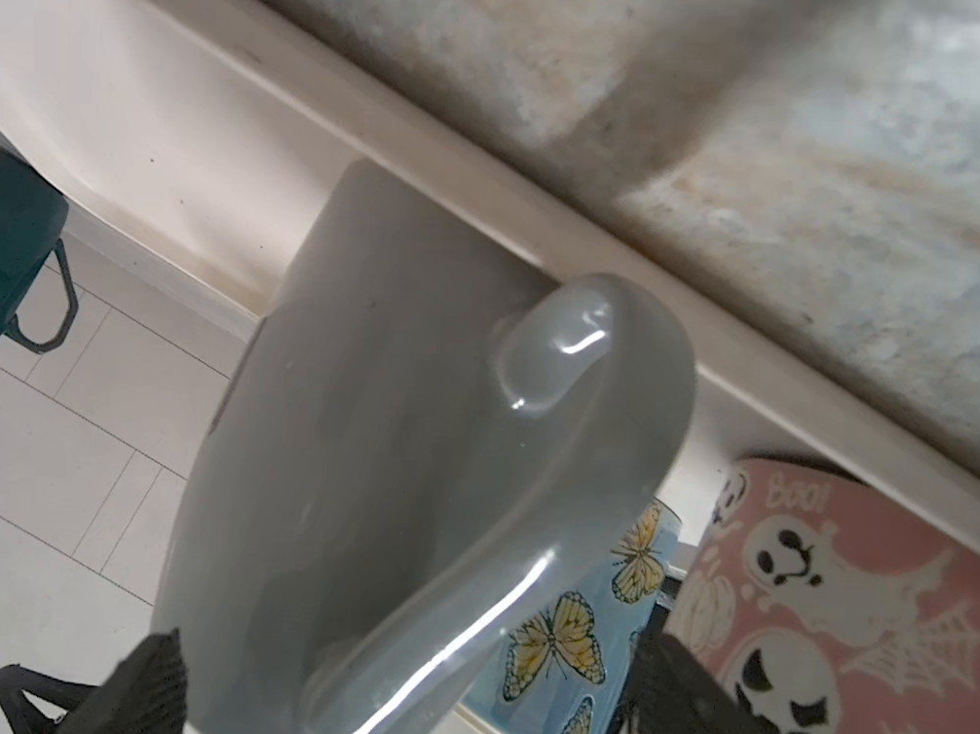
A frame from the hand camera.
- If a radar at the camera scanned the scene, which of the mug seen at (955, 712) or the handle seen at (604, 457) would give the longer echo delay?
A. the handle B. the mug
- B
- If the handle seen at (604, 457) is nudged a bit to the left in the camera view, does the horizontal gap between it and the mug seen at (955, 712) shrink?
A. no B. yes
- A
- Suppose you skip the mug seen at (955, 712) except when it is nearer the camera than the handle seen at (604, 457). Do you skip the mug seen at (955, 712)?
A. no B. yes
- B
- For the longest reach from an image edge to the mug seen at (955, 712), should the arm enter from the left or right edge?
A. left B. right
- A
